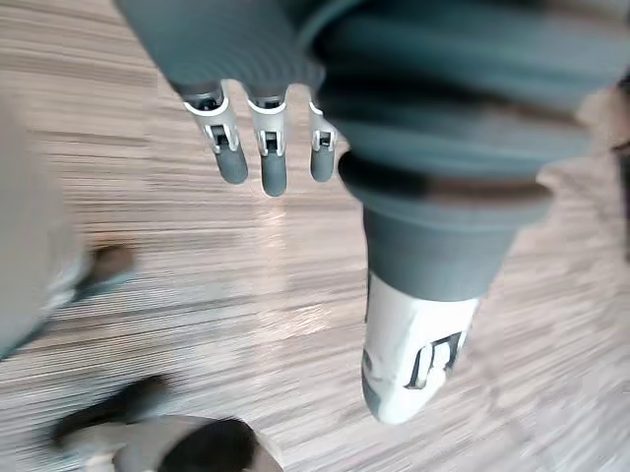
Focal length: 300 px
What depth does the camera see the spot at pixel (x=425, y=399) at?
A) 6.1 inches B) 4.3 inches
B
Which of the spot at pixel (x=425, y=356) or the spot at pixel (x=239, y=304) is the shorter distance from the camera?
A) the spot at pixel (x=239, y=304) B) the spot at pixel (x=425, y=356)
B
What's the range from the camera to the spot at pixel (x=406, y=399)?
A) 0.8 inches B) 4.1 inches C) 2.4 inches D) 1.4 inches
B
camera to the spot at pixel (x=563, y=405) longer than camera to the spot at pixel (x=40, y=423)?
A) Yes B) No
A
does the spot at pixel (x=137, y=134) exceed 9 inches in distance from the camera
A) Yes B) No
A
